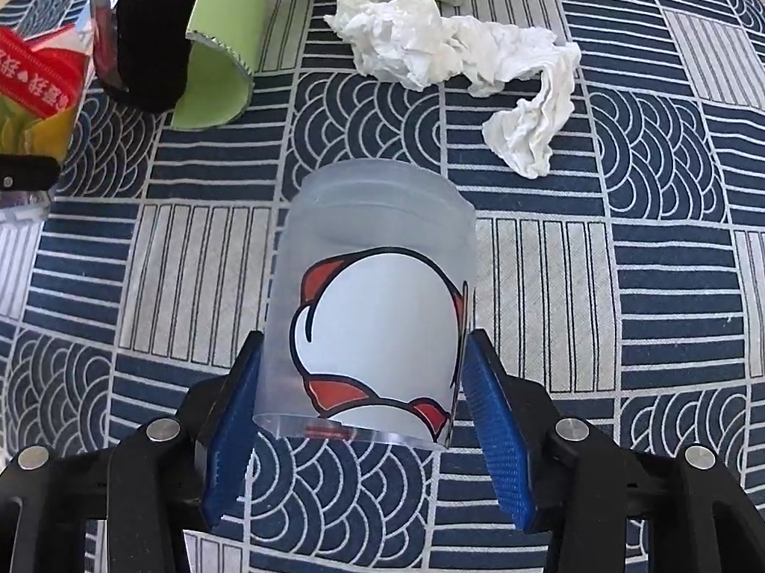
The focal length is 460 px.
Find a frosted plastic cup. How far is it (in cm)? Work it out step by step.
Pixel: (372, 285)
Endpoints: (272, 289), (467, 318)
Apparent span = √((467 − 272)² + (318 − 289)²) = 197 px
Real span ≈ 4.7 cm
Depth = focal length × real span ÷ apparent span = 460 × 4.7 ÷ 197 = 11.0 cm
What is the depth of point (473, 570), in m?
0.137
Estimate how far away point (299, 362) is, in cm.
9.5
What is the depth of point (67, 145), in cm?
20.7
